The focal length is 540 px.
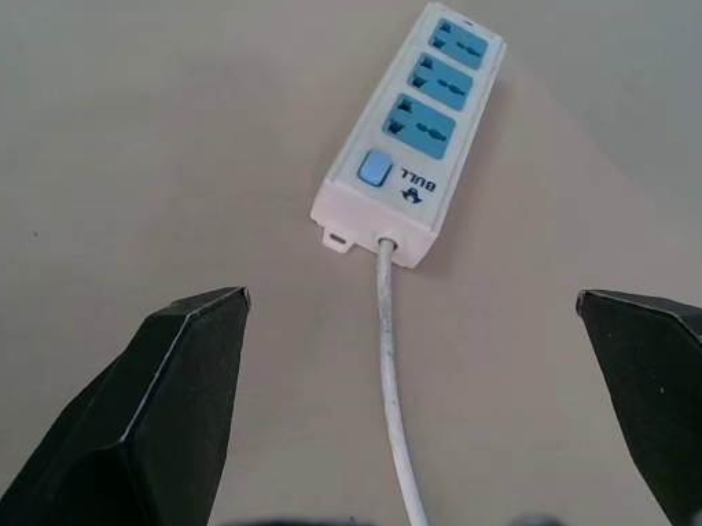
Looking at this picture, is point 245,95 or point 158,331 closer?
point 158,331

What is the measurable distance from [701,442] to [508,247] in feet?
0.734

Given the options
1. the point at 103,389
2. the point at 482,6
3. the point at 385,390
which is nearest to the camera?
the point at 103,389

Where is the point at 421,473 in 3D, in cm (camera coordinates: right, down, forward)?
(2.8, 8.4, 21.7)

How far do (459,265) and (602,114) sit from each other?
186mm

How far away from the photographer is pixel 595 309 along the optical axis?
0.099 metres

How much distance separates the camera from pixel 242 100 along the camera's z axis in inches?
11.34

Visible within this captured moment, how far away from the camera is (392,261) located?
0.250 meters

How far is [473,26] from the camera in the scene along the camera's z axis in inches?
12.27

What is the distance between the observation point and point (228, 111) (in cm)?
28.2

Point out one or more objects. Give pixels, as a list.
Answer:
- thin cable [389, 375]

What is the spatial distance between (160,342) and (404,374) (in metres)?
0.177

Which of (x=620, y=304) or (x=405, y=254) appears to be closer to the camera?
(x=620, y=304)

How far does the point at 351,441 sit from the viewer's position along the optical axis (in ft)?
0.722

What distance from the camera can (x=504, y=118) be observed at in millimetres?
334

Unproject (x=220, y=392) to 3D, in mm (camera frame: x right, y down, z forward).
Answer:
(-21, 21, 90)

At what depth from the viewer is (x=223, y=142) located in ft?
0.895

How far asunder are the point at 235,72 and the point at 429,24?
0.111m
